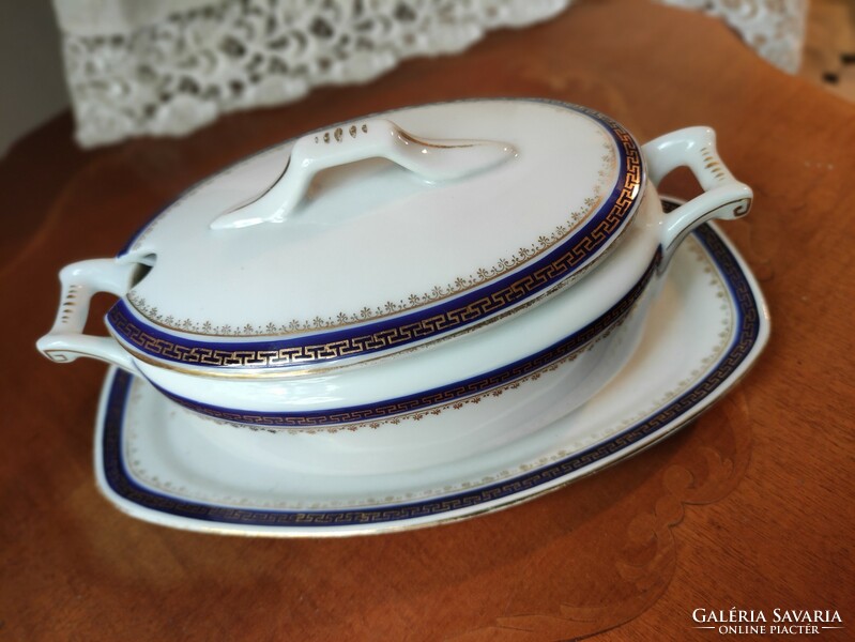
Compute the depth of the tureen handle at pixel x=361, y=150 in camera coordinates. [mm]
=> Maybe 404 mm.
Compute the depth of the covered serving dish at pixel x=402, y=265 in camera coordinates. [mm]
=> Maybe 395 mm.
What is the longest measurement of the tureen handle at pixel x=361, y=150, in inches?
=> It comes to about 5.0 in.
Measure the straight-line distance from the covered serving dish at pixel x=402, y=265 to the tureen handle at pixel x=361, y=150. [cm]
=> Around 5.1 cm, point to point.
